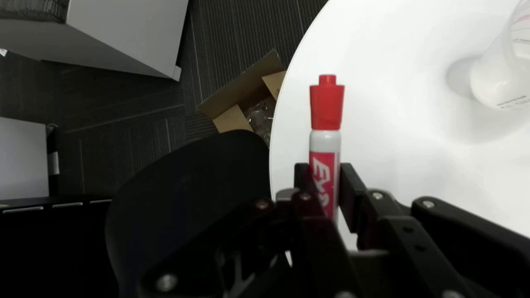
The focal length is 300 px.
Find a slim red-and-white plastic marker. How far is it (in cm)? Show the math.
Pixel: (326, 92)
Endpoints: (309, 147), (340, 149)
Span in the image = √((340 − 309)² + (149 − 147)²) = 31 px
Real span ≈ 1.6 cm
Depth = focal length × real span ÷ span in the image = 300 × 1.6 ÷ 31 = 15.5 cm
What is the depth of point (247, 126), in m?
1.00
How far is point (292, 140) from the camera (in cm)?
37.2
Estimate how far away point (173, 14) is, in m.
1.12
